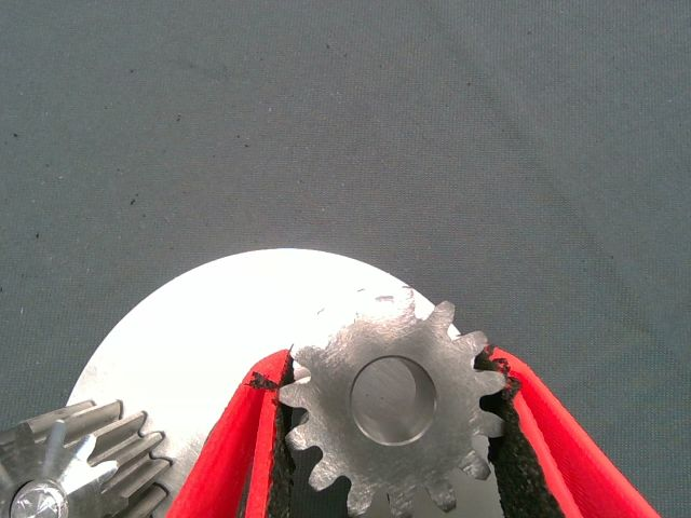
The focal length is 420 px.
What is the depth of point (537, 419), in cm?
7.2
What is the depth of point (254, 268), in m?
0.130
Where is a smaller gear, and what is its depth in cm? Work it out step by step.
Position in the image: (394, 416)
Edges: (388, 495), (397, 290)
Apparent size = √((397 - 388)² + (495 - 290)²) = 205 px
Actual size ≈ 3.5 cm
Distance = focal length × actual size / apparent size = 420 × 3.5 / 205 = 7.2 cm
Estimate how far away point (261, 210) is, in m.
0.137
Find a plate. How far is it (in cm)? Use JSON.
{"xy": [216, 323], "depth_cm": 12.6}
